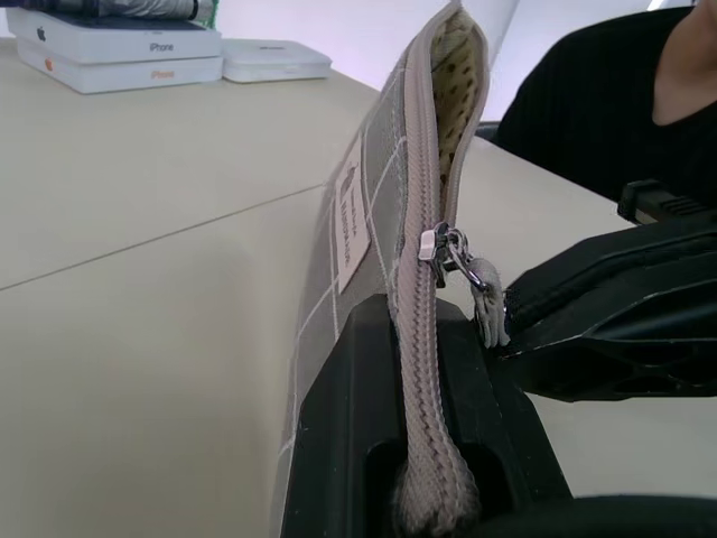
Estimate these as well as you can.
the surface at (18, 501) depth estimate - 13.7 centimeters
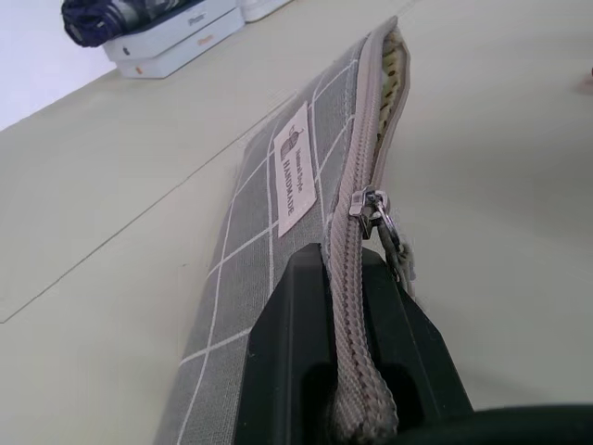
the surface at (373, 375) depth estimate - 5.8 centimeters
